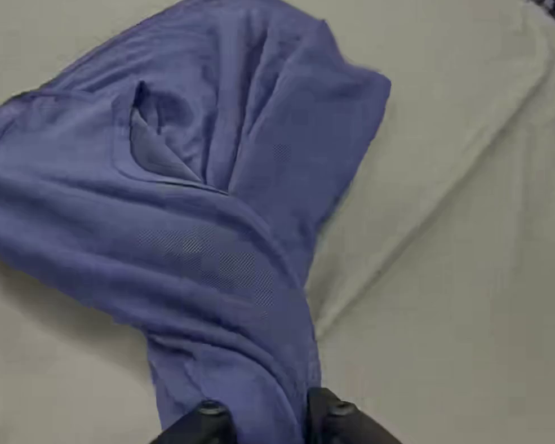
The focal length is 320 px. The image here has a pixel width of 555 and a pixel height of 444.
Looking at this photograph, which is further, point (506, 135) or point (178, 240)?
point (506, 135)

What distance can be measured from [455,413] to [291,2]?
1.423ft

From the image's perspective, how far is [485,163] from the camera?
0.799 feet

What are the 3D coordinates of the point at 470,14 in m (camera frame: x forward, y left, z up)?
(0.432, -0.342, 0.381)

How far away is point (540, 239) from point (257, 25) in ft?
0.926

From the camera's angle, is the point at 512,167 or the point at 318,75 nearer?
the point at 318,75

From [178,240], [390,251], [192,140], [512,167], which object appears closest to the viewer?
[178,240]

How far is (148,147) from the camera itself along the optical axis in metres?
0.149

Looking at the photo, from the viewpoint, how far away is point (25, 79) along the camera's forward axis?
0.798 ft

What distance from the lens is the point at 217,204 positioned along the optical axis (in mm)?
133

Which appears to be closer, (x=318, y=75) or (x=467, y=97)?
(x=318, y=75)

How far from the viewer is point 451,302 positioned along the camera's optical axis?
7.18 inches

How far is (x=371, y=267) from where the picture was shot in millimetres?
187

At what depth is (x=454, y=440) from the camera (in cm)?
14.4

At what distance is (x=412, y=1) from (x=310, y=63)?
1.252ft

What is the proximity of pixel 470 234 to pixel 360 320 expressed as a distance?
11.1 centimetres

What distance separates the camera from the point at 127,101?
159 mm

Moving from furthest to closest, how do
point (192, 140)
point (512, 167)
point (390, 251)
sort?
1. point (512, 167)
2. point (390, 251)
3. point (192, 140)

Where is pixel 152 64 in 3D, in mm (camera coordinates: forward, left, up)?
(180, 78, 102)

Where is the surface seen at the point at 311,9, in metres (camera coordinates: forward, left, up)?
(0.330, -0.040, 0.254)

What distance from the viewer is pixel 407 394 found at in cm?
15.5

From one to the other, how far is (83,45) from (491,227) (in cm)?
42.0

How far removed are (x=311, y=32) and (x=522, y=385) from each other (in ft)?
0.940
